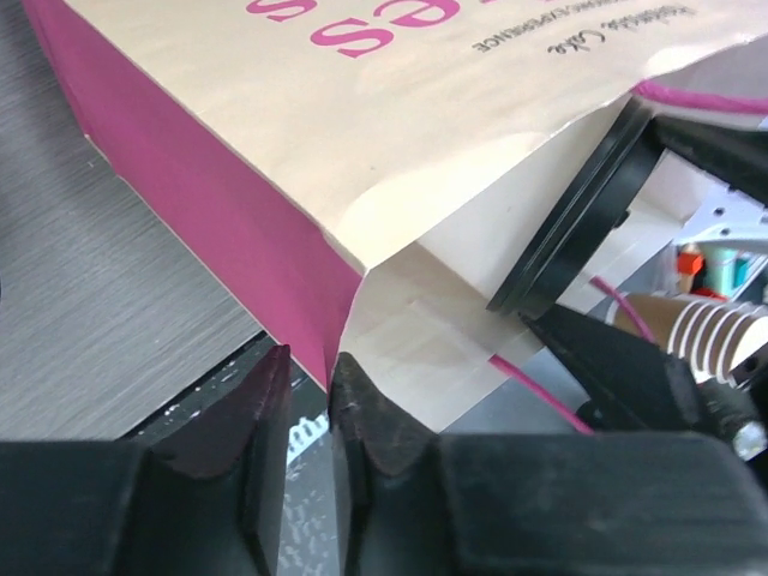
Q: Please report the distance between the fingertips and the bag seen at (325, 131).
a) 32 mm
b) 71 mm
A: b
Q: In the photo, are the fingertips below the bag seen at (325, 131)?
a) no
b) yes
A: b
